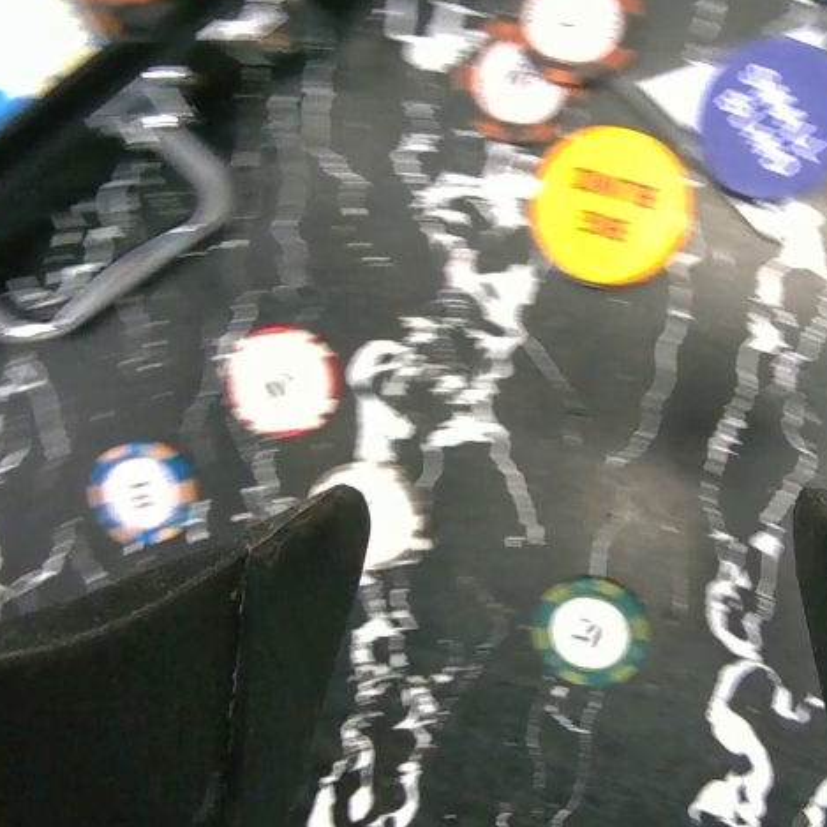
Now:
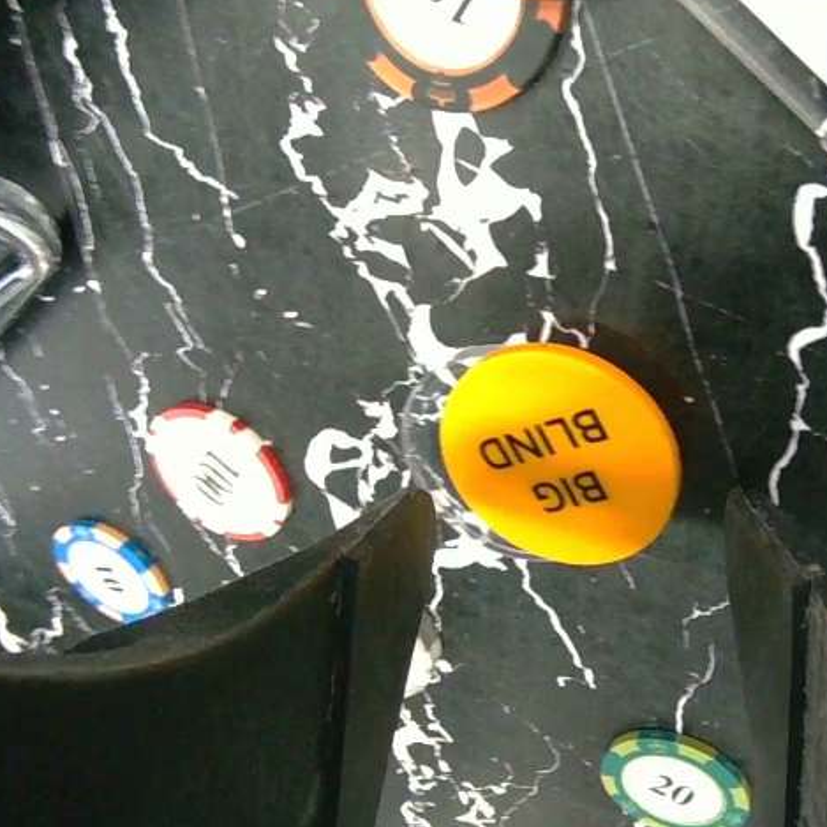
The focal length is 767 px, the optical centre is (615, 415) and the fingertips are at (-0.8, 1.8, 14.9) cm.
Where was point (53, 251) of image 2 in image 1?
[226, 211]
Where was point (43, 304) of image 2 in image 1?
[191, 258]
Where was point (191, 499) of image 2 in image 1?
[250, 405]
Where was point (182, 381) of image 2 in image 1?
[274, 310]
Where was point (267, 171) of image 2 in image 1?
[379, 169]
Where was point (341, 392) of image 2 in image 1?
[393, 311]
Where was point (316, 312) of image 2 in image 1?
[392, 256]
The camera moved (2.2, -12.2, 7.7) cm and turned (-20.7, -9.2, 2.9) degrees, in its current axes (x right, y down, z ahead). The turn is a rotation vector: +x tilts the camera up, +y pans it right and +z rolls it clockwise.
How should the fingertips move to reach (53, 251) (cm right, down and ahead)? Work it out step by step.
Same point in image 1: (226, 211)
Lens distortion: small
Without the rotation = (226, 211) rotated by (20.7, 9.2, -2.9) degrees = (302, -83)
Parallax in y = -83 - 251 = -334 px
Pixels from centre = -83 - 415 = -498 px
Depth = (focal length × move down - pixels from centre × move ahead) / parallax = (767 × (-12.2) - (-498) × 7.7) / (-334) = (-9357.4 - (-3834.6)) / (-334) = -5522.8 / (-334) = 16.5 cm
Right of the camera = (x - centre x) × depth / focal length = (53 - 615) × 16.5 / 767 = -12.1 cm
Down from the camera = (y - centre y) × depth / focal length = (251 - 415) × 16.5 / 767 = -3.5 cm
From the fingertips = (right, down, depth) - fingertips = (-12.1, -3.5, 16.5) - (-0.8, 1.8, 14.9) = (-11.3, -5.3, 1.6) cm
Between the fingers? no
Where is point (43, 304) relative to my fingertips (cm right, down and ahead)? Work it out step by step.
Same point in image 1: (191, 258)
Lens distortion: small
Without the rotation = (191, 258) rotated by (20.7, 9.2, -2.9) degrees = (279, -21)
Parallax in y = -21 - 304 = -325 px
Pixels from centre = -21 - 415 = -436 px
Depth = (focal length × move down - pixels from centre × move ahead) / parallax = (767 × (-12.2) - (-436) × 7.7) / (-325) = (-9357.4 - (-3357.2)) / (-325) = -6000.2 / (-325) = 18.5 cm
Right of the camera ≈ -14.0 cm
Down from the camera ≈ -2.7 cm
From the fingertips = (right, down, depth) - fingertips = (-14.0, -2.7, 18.5) - (-0.8, 1.8, 14.9) = (-13.2, -4.5, 3.6) cm
Between the fingers? no
